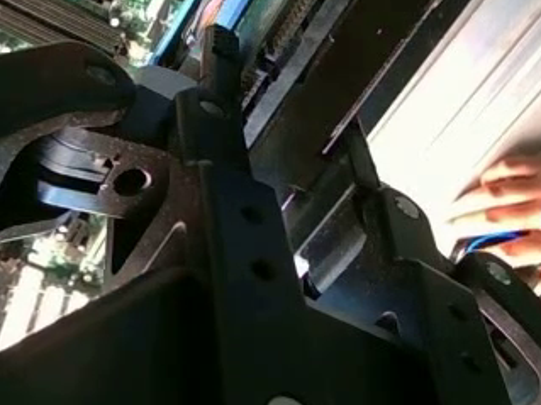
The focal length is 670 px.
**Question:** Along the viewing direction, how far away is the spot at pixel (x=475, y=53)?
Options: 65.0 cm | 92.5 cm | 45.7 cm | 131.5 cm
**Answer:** 45.7 cm

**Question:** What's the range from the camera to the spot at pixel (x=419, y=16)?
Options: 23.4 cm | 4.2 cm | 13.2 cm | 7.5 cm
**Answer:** 13.2 cm

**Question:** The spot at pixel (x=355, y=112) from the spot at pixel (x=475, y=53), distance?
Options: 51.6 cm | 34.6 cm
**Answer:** 34.6 cm

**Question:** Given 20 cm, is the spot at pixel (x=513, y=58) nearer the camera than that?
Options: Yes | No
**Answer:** No

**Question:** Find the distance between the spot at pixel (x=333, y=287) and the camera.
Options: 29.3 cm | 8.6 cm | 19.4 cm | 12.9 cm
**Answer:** 12.9 cm

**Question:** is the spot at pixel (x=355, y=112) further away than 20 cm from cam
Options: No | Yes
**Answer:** No

